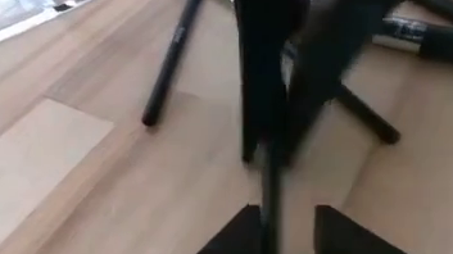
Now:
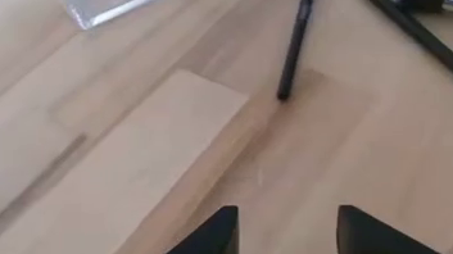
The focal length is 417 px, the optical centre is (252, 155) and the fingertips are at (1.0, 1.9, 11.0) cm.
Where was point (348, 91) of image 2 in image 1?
[219, 113]
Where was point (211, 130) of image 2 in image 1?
[69, 162]
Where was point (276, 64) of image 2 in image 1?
[146, 90]
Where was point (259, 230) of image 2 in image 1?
out of view
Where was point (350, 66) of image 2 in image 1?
[223, 87]
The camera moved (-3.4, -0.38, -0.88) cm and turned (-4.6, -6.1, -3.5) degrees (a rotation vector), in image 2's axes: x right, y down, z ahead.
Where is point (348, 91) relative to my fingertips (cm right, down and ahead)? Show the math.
In image 1: (219, 113)
Lens distortion: small
With the camera's turn undone = (219, 113) rotated by (4.6, 6.1, 3.5) degrees = (267, 78)
Disparity in x = 267 - 348 = -81 px
Pixels from centre = 267 - 252 = 15 px
Depth = (focal length * move right - pixels from centre * move ahead) / disparity = (417 * (-3.4) - 15 * (-0.88)) / (-81) = (-1417.8 - (-13.2)) / (-81) = -1404.6 / (-81) = 17.3 cm
Right of the camera = (x - centre x) * depth / focal length = (348 - 252) * 17.3 / 417 = 4.0 cm
Down from the camera = (y - centre y) * depth / focal length = (91 - 155) * 17.3 / 417 = -2.7 cm
Offset = (right, down, depth) - fingertips = (4.0, -2.7, 17.3) - (1.0, 1.9, 11.0) = (3.0, -4.6, 6.3) cm
Would closing now pinch that exact spot? no
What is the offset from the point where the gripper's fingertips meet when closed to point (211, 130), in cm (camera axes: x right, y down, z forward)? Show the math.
In image 1: (69, 162)
Lens distortion: small
With the camera's turn undone = (69, 162) rotated by (4.6, 6.1, 3.5) degrees = (120, 119)
Disparity in x = 120 - 211 = -91 px
Pixels from centre = 120 - 252 = -132 px
Depth = (focal length * move right - pixels from centre * move ahead) / disparity = (417 * (-3.4) - (-132) * (-0.88)) / (-91) = (-1417.8 - 116.16) / (-91) = -1533.96 / (-91) = 16.9 cm
Right of the camera = (x - centre x) * depth / focal length = (211 - 252) * 16.9 / 417 = -1.7 cm
Down from the camera = (y - centre y) * depth / focal length = (130 - 155) * 16.9 / 417 = -1.0 cm
Offset = (right, down, depth) - fingertips = (-1.7, -1.0, 16.9) - (1.0, 1.9, 11.0) = (-2.7, -2.9, 5.9) cm
Would closing now pinch that exact spot? no
